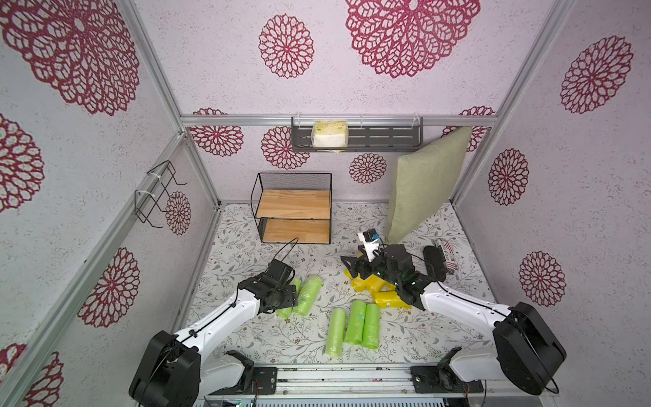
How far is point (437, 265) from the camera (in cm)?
99.5
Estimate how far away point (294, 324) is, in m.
0.865
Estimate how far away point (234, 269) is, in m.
1.006
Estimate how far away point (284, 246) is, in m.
1.080
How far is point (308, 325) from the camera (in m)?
0.865
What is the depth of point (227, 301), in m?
0.553
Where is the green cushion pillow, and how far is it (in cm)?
(426, 175), 85.9 cm
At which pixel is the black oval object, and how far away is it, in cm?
(436, 253), 102.4 cm
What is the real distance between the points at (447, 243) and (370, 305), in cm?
43.9
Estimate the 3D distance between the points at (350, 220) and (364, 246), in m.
0.442
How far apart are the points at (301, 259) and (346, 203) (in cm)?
40.6
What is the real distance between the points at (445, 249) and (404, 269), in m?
0.479
